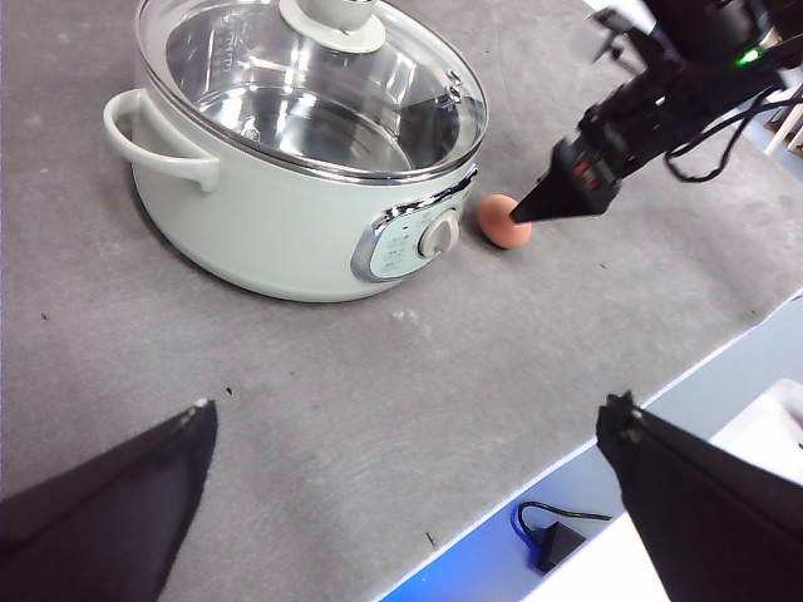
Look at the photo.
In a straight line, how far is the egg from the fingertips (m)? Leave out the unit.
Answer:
0.417
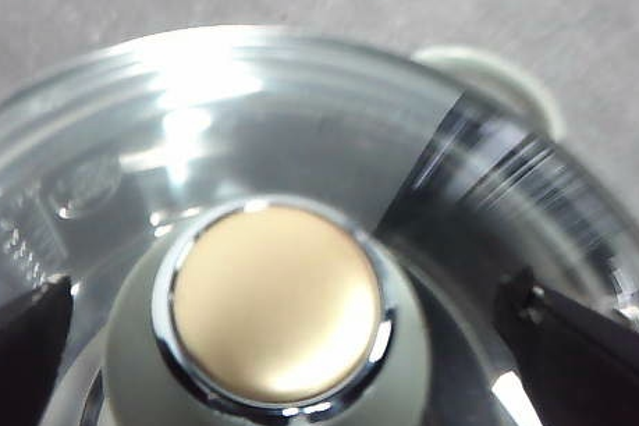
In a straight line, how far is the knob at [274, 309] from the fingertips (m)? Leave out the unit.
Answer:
0.010
